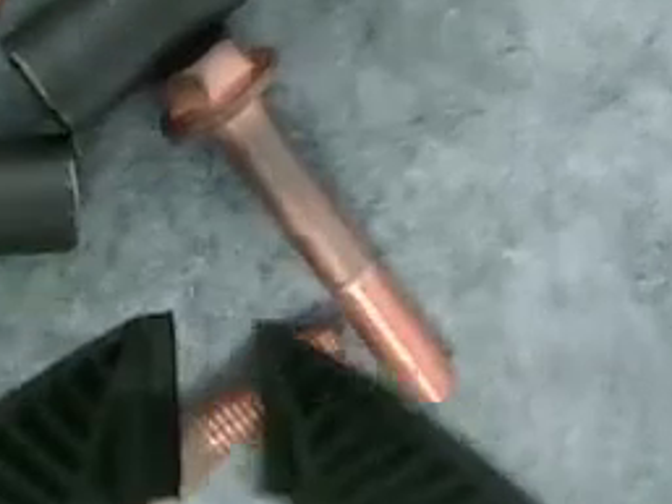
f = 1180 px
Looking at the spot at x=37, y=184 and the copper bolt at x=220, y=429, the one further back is the copper bolt at x=220, y=429.
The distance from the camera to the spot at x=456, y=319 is 8.3 in.
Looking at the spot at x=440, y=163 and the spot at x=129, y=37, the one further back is the spot at x=440, y=163.
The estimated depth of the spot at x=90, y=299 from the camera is 7.4 in.
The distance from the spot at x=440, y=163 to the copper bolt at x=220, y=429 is 2.3 in.
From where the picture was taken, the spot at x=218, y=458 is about 7.7 in away.
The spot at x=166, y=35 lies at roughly 6.7 in from the camera.
